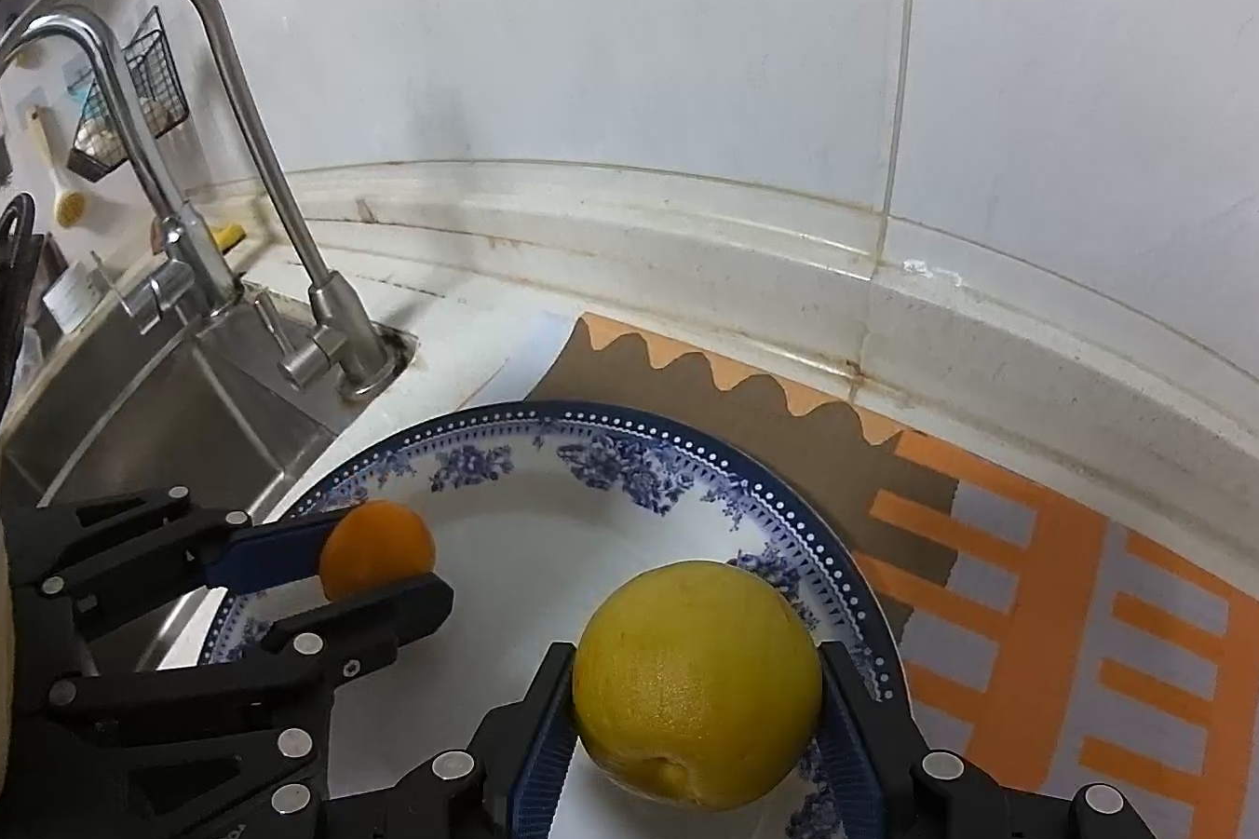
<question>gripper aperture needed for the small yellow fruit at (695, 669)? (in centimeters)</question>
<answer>~4.7cm</answer>
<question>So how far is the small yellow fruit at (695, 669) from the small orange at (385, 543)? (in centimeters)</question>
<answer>~10.1cm</answer>
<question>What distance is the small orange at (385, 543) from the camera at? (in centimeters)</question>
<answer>~14.3cm</answer>
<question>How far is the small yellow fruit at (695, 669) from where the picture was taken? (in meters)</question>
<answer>~0.095m</answer>
